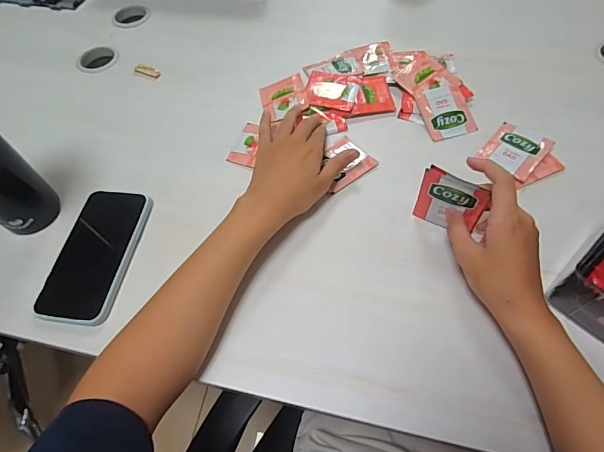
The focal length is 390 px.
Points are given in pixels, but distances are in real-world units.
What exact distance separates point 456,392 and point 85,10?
84.7 cm

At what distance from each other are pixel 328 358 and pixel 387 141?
0.950 feet

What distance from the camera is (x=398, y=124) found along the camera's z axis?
0.527 metres

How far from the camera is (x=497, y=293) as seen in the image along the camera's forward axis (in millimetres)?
348

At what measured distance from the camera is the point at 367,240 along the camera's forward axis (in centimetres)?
44.2

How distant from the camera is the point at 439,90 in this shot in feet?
1.731

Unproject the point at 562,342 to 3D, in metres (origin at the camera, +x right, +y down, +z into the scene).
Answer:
(0.217, 0.097, 0.325)

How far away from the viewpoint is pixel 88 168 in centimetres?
53.2

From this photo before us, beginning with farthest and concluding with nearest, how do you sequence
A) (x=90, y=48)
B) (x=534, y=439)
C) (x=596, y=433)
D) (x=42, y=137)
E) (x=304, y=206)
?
(x=90, y=48), (x=42, y=137), (x=304, y=206), (x=534, y=439), (x=596, y=433)

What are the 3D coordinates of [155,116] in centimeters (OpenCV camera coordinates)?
(-22.9, -17.1, 60.9)

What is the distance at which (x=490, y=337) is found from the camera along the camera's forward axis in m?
0.372

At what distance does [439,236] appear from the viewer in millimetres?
434

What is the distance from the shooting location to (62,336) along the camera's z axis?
42.8cm

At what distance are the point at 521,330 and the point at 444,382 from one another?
0.086 metres

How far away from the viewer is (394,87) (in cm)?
55.1

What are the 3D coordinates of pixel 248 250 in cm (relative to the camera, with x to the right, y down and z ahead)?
(-5.4, 2.5, 39.7)

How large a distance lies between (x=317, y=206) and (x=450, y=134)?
208mm

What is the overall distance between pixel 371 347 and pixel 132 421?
21.8cm

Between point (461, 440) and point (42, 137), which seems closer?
point (461, 440)

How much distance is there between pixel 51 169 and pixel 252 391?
37.7cm

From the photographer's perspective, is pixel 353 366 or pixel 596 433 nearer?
pixel 596 433

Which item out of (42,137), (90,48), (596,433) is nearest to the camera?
(596,433)
